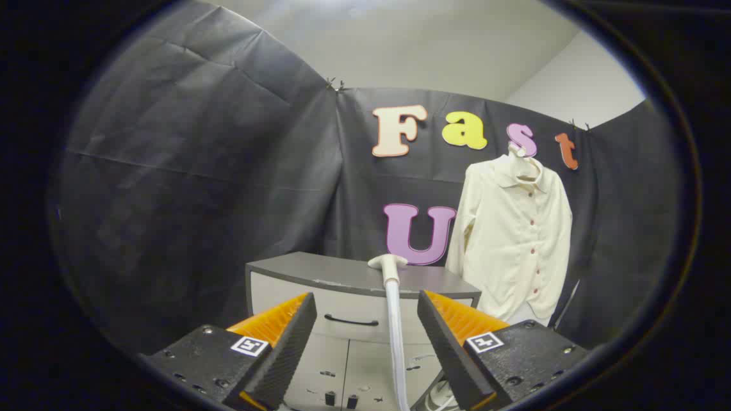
[request] Depth reading at the surface at 417,59? A rough figure will do.
[reply] Estimated at 177 cm.
[request] Given 30 cm, is the surface at 225,155 nearer the camera than that?
[reply] No
[request] i need the depth for the surface at 348,299
A rough figure will do.
[reply] Roughly 37 cm from the viewpoint.
[request] What depth does the camera see the surface at 541,197 at? A rough figure will do.
[reply] Estimated at 50 cm.
